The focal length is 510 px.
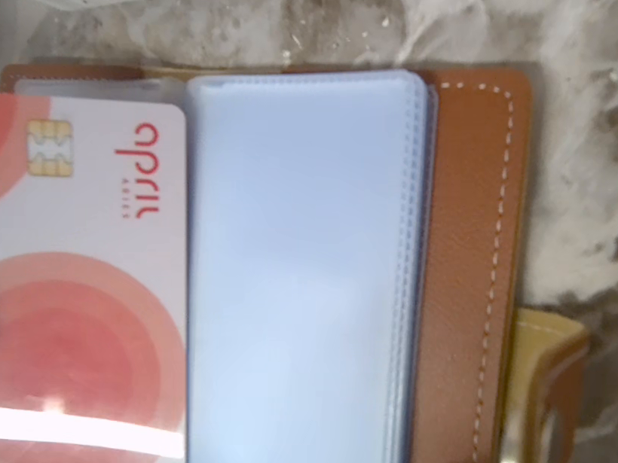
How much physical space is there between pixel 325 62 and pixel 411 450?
81 millimetres

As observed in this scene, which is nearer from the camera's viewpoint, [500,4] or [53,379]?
[500,4]

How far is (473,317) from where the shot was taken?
0.089 meters

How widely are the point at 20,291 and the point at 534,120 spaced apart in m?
0.117

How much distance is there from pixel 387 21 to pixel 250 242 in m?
0.053

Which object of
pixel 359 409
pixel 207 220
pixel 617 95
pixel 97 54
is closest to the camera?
pixel 617 95

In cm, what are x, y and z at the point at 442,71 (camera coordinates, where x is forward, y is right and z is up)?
(9.5, 2.6, 2.9)

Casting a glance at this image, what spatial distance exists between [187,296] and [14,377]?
0.041 m

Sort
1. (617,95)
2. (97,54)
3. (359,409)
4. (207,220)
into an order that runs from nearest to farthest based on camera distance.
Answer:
(617,95), (359,409), (207,220), (97,54)

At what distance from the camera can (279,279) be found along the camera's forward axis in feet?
0.370

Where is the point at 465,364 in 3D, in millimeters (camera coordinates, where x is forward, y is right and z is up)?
(89, 29, -23)

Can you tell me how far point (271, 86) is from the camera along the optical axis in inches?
4.50

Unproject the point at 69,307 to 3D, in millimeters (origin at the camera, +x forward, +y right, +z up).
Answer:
(132, -50, -16)

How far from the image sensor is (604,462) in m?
0.079

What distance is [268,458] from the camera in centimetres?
11.4

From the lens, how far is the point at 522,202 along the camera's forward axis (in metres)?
0.086

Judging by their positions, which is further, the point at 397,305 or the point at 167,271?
the point at 167,271

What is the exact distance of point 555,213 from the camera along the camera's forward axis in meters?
0.086

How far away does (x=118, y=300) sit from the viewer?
131mm

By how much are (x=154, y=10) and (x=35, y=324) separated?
0.263 ft

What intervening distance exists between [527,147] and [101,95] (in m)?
0.105

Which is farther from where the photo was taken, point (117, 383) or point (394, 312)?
point (117, 383)

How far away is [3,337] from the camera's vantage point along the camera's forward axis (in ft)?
0.445
